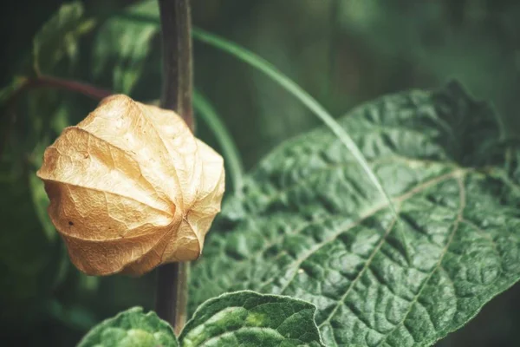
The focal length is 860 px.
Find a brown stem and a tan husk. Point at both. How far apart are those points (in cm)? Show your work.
Brown stem: pixel (68, 86), depth ≈ 19.4 cm
Tan husk: pixel (131, 188), depth ≈ 15.6 cm
Gap across the image ≈ 3.0 cm
Depth gap = 19.4 - 15.6 = 3.8 cm
Straight-line distance = √(gap across the image² + depth gap²) = √(3.0² + 3.8²) = 4.8 cm
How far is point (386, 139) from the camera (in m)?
0.208
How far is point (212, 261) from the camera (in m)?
0.193
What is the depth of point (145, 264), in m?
0.159
